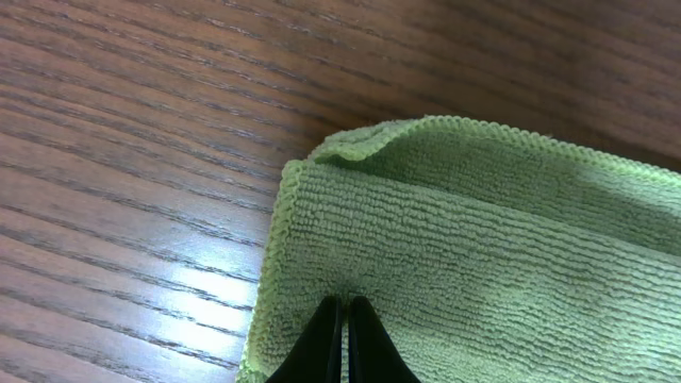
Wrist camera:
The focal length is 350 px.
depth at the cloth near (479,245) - 102 mm
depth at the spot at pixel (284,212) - 96 mm
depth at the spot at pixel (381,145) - 94 mm
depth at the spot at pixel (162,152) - 104 mm
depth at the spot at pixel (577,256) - 104 mm
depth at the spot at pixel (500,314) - 104 mm
